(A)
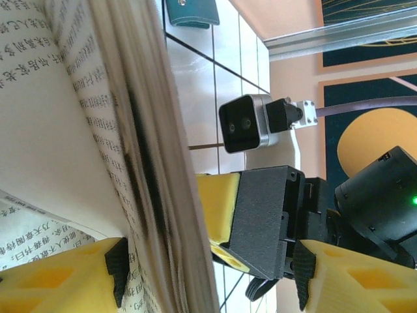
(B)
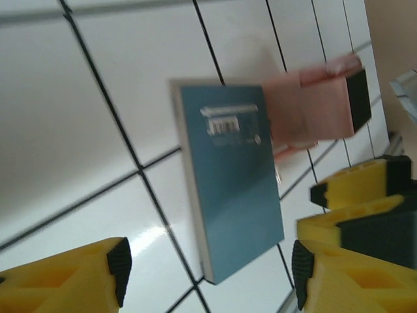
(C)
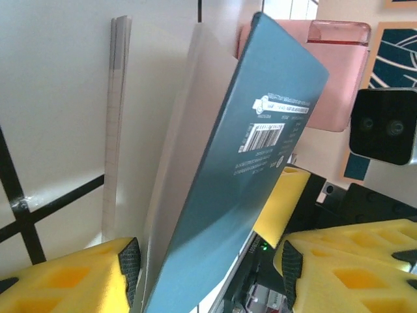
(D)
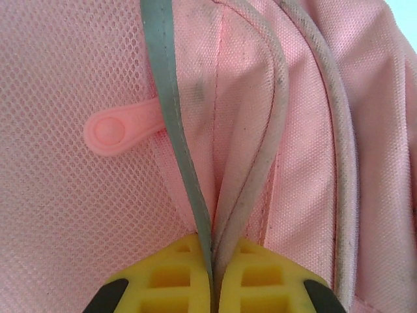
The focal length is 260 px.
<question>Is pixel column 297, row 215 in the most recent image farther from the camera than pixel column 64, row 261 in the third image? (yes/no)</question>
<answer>Yes</answer>
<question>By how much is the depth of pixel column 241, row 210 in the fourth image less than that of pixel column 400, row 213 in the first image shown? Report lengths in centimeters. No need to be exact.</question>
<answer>9 cm</answer>
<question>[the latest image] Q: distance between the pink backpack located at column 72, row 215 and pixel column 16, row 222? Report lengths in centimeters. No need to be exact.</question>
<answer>2 cm</answer>
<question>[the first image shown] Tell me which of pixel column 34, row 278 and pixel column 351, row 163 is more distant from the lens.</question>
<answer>Pixel column 351, row 163</answer>
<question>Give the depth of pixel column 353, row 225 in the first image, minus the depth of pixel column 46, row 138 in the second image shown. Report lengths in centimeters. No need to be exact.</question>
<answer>5 cm</answer>
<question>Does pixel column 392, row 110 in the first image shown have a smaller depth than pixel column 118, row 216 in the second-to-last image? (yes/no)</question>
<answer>No</answer>
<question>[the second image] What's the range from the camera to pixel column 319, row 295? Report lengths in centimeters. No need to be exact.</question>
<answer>7 cm</answer>
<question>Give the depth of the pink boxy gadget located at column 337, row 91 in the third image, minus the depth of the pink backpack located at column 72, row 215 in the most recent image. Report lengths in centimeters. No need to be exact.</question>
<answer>4 cm</answer>
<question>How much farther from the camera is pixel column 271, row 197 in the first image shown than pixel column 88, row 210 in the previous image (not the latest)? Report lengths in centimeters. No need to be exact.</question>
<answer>4 cm</answer>
